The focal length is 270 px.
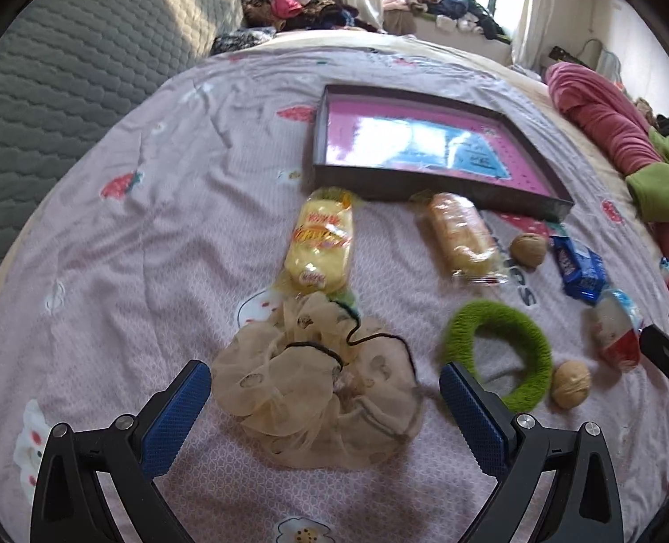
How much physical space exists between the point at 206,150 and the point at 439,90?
0.43m

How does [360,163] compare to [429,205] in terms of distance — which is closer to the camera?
[429,205]

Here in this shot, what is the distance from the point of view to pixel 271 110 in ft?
1.12

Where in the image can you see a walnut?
[571, 384]

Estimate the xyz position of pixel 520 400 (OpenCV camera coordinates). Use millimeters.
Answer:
(108, 73, 118)

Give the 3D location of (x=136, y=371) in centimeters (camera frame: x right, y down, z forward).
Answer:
(-12.5, 6.2, 13.2)

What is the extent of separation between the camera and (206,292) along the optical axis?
0.17 m

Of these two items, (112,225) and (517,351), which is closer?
(517,351)

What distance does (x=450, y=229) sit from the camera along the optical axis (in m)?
0.19

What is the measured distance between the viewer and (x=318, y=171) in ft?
0.73

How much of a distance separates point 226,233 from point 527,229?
0.28m

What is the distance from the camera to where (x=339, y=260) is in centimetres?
16.3

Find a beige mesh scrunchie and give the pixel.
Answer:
[314,396]

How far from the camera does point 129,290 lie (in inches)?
6.52

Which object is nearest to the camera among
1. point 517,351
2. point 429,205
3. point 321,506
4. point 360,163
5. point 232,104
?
point 321,506

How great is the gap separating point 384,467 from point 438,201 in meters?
0.20

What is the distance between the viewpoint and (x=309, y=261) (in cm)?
16.2

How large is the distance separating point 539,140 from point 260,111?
1.615 feet

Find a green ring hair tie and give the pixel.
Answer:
[495,357]

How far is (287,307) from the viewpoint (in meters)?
0.13
